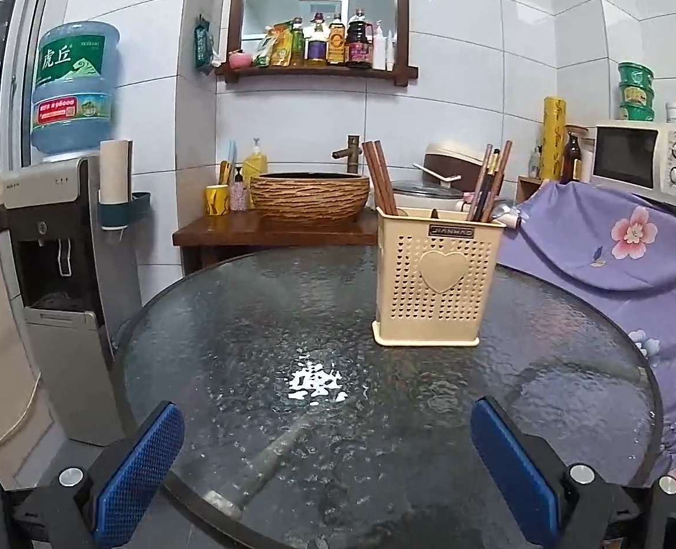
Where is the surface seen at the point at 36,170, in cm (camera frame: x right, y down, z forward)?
(-77.9, -29.1, 65.6)

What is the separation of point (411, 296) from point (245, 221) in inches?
33.00

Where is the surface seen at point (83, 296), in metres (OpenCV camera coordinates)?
(-0.694, 0.047, 0.796)

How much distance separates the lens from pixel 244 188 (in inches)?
48.90

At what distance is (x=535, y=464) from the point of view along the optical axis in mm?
68

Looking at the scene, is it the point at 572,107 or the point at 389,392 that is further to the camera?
the point at 572,107

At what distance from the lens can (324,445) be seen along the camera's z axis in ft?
0.869

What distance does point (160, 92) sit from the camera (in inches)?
34.64

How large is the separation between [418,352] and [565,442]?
0.203 metres

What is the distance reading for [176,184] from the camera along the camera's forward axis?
98.0 centimetres

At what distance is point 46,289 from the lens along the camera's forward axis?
0.785 metres

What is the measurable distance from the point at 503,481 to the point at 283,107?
4.689 feet

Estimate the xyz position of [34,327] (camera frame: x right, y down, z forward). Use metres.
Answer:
(-0.925, 0.143, 0.787)

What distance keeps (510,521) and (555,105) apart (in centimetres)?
148.0

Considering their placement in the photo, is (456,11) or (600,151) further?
(456,11)

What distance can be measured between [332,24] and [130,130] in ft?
2.692

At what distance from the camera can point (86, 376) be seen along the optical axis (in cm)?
84.6

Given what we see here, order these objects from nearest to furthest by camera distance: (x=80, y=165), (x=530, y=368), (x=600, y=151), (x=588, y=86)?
(x=530, y=368) → (x=80, y=165) → (x=600, y=151) → (x=588, y=86)

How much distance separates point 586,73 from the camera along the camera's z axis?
1.035 meters

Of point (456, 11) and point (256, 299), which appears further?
point (456, 11)

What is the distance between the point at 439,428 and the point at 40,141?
3.659ft

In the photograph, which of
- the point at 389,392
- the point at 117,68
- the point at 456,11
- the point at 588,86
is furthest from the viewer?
the point at 456,11

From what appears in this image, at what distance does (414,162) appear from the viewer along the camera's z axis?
54.30 inches
